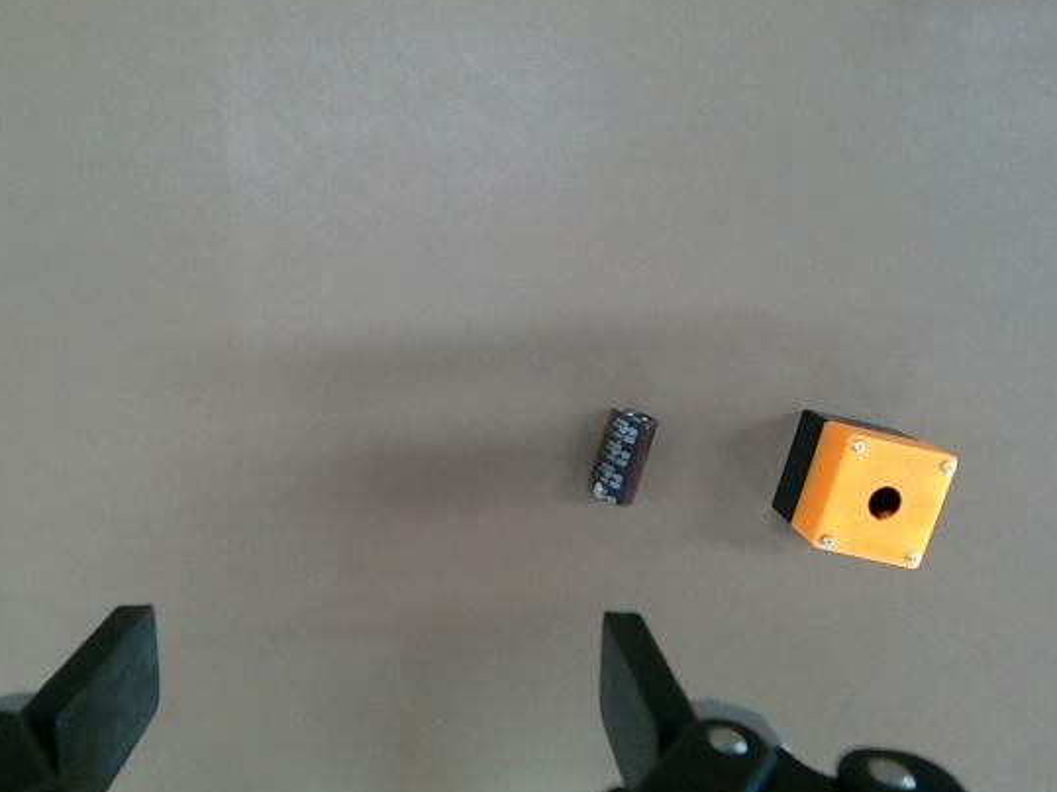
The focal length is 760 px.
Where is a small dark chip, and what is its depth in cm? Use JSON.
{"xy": [630, 430], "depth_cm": 50.3}
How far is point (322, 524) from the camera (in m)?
0.542
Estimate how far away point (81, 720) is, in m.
0.117
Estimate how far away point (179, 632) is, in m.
0.559
